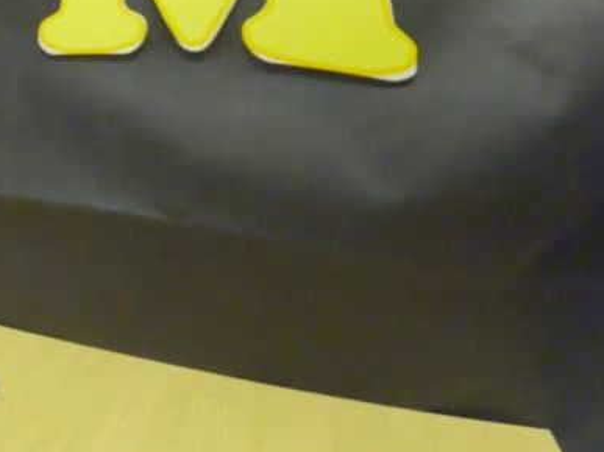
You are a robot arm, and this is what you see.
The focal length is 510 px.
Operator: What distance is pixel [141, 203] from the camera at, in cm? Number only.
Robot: 42.6
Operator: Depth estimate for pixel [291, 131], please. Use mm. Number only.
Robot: 418
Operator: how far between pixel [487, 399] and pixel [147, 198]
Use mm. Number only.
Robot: 428
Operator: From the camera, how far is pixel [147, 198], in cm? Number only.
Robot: 42.6
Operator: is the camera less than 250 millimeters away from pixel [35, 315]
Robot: No.
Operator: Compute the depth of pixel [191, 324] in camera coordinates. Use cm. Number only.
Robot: 46.5
